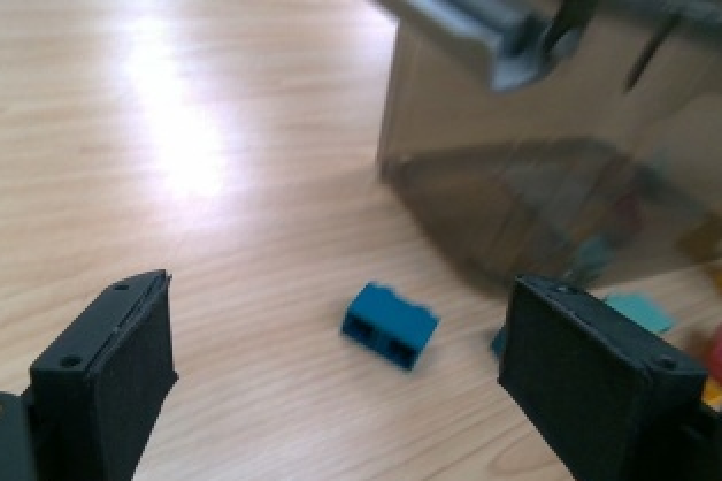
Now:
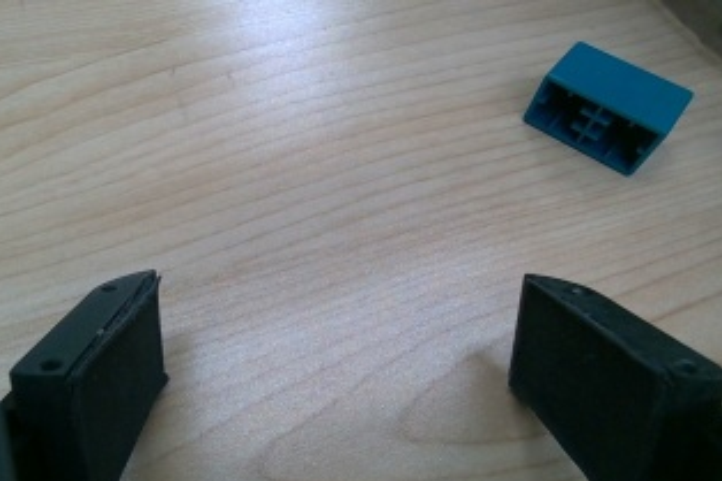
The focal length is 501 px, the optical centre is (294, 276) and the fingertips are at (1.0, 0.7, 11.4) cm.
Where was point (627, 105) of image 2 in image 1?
[398, 330]
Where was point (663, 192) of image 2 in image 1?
[430, 384]
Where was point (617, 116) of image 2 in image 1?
[391, 338]
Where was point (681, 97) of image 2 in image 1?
[430, 323]
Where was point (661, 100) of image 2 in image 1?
[418, 325]
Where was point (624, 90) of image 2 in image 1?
[396, 319]
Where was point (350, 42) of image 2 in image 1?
[223, 272]
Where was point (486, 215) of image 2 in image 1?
[311, 409]
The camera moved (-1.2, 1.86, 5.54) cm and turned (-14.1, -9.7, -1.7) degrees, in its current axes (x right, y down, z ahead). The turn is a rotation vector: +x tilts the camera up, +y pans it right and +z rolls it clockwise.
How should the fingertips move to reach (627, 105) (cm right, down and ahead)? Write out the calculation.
In image 1: (398, 330)
Lens distortion: small
With the camera's turn undone = (398, 330) rotated by (14.1, 9.7, 1.7) degrees = (492, 210)
Parallax in x = 492 − 627 = -135 px
Pixels from centre = 492 − 294 = 198 px
Depth = (focal length × move right − pixels from centre × move ahead) ÷ parallax = (501 × (-1.2) − 198 × 5.54) ÷ (-135) = (-601.2 − 1096.92) ÷ (-135) = -1698.12 ÷ (-135) = 12.6 cm
Right of the camera ≈ 8.5 cm
Down from the camera ≈ -4.4 cm
Offset = (right, down, depth) − fingertips = (8.5, -4.4, 12.6) − (1.0, 0.7, 11.4) = (7.5, -5.1, 1.2) cm
Would the fingertips close on that exact spot? no
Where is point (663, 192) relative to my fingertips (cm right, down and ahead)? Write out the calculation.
In image 1: (430, 384)
Lens distortion: small
With the camera's turn undone = (430, 384) rotated by (14.1, 9.7, 1.7) degrees = (521, 267)
Parallax in x = 521 − 663 = -142 px
Pixels from centre = 521 − 294 = 227 px
Depth = (focal length × move right − pixels from centre × move ahead) ÷ parallax = (501 × (-1.2) − 227 × 5.54) ÷ (-142) = (-601.2 − 1257.58) ÷ (-142) = -1858.78 ÷ (-142) = 13.1 cm
Right of the camera ≈ 9.8 cm
Down from the camera ≈ -2.2 cm
Offset = (right, down, depth) − fingertips = (9.8, -2.2, 13.1) − (1.0, 0.7, 11.4) = (8.8, -2.9, 1.7) cm
Would the fingertips close on that exact spot? no
